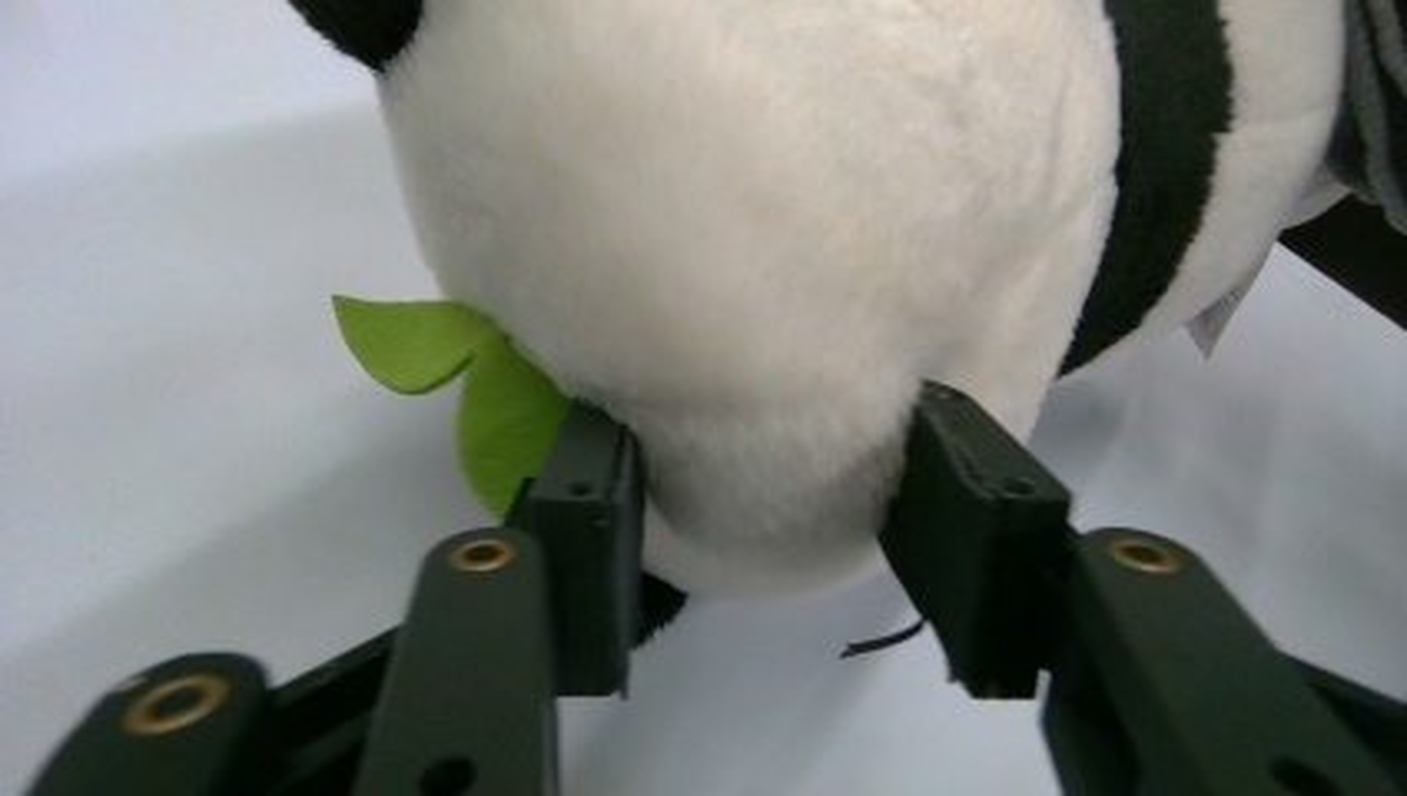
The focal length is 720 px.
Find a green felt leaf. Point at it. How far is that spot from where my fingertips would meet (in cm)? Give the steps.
Where the fingertips would meet: at (765, 446), depth ≈ 11.4 cm
Green felt leaf: at (413, 339), depth ≈ 9.5 cm
Forward = object depth - fingertip depth = 9.5 - 11.4 = -1.9 cm
Right of the fingertips ≈ -4.8 cm
Down from the fingertips ≈ -1.5 cm
Straight-line distance = √(forward² + right² + down²) = √((-1.9)² + (-4.8)² + (-1.5)²) = 5.4 cm
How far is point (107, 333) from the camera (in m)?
0.142
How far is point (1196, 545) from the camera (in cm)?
23.0
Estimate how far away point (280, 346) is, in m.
0.154
